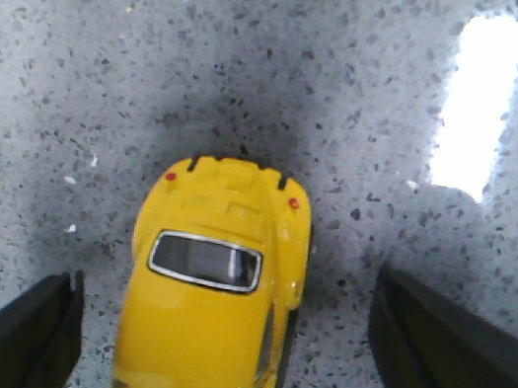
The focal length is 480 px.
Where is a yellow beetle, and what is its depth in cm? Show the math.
Pixel: (221, 242)
Edges: (127, 297), (288, 323)
Apparent size = √((288 - 127)² + (323 - 297)²) = 163 px
Real size ≈ 4.0 cm
Depth = focal length · real size / apparent size = 480 · 4.0 / 163 = 11.8 cm
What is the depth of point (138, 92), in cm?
14.1
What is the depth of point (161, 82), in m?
0.138
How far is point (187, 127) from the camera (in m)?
0.139
